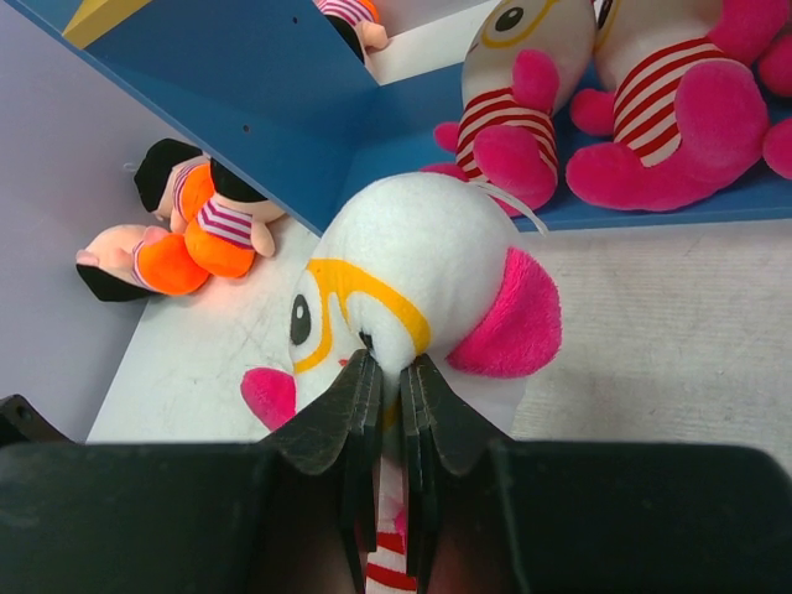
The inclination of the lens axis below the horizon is 47 deg.
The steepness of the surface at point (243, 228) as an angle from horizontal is 66 deg.
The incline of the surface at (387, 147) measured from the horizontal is 1 deg.
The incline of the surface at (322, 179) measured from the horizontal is 89 deg.
